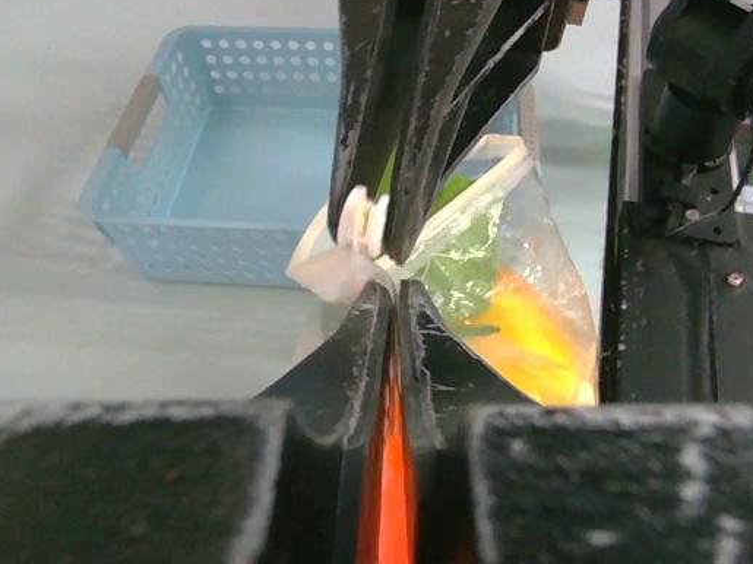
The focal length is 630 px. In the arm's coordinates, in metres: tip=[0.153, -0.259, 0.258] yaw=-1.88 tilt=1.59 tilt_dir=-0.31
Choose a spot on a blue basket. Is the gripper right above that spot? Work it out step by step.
Blue basket: at (203, 195)
Spot straight below the gripper: (419, 555)
Offset right in the image ≈ -0.170 m
Offset up in the image ≈ 0.266 m
Image right, in the arm's axes = (cos(yaw), sin(yaw)) = (cos(-1.88), sin(-1.88)) = (-0.304, -0.953)
Image up, in the arm's axes = (-sin(yaw), cos(yaw)) = (0.953, -0.304)
Move = offset right · image right + offset up · image up = -0.170 · (-0.304, -0.953) + 0.266 · (0.953, -0.304) = (0.305, 0.081) m
Goal = tip + move = (0.153, -0.259) + (0.305, 0.081) = (0.458, -0.178) m
Length of the move = √(0.305² + 0.081²) = 0.316 m
Lined up (within 0.02 m)? 0.316 ≥ 0.02, so no
